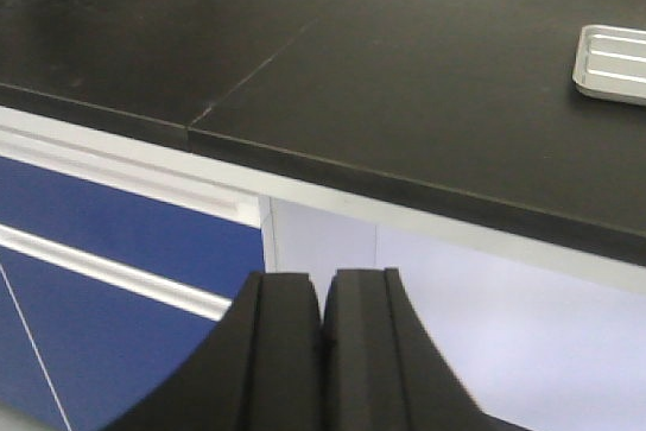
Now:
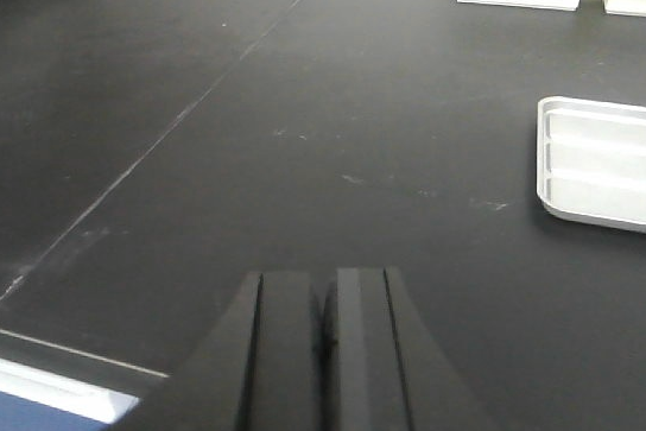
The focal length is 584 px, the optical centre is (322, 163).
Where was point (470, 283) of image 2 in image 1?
[518, 127]
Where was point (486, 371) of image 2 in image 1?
[525, 167]
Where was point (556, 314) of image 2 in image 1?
[578, 144]
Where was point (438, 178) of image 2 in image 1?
[500, 72]
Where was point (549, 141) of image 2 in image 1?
[588, 54]
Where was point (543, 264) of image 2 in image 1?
[573, 120]
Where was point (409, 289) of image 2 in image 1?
[474, 128]
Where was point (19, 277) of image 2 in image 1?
[209, 108]
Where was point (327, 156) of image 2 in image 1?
[415, 57]
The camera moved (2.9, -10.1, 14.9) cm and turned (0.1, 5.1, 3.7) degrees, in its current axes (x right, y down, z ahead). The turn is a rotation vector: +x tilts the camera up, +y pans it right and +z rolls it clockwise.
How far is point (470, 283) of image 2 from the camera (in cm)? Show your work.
Match in image 1: (518, 127)
Lens distortion: small
Without the rotation = (518, 127) rotated by (-0.1, -5.1, -3.7) degrees = (459, 118)
Parallax in y = 118 − 283 = -165 px
Pixels from centre = 118 − 163 = -45 px
Depth = (focal length × move down − pixels from centre × move ahead) ÷ parallax = (584 × (-10.1) − (-45) × 14.9) ÷ (-165) = (-5898.4 − (-670.5)) ÷ (-165) = -5227.9 ÷ (-165) = 31.7 cm
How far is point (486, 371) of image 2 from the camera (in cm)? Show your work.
Match in image 1: (525, 167)
Lens distortion: small
Without the rotation = (525, 167) rotated by (-0.1, -5.1, -3.7) degrees = (468, 157)
Parallax in y = 157 − 371 = -214 px
Pixels from centre = 157 − 163 = -6 px
Depth = (focal length × move down − pixels from centre × move ahead) ÷ parallax = (584 × (-10.1) − (-6) × 14.9) ÷ (-214) = (-5898.4 − (-89.4)) ÷ (-214) = -5809 ÷ (-214) = 27.1 cm
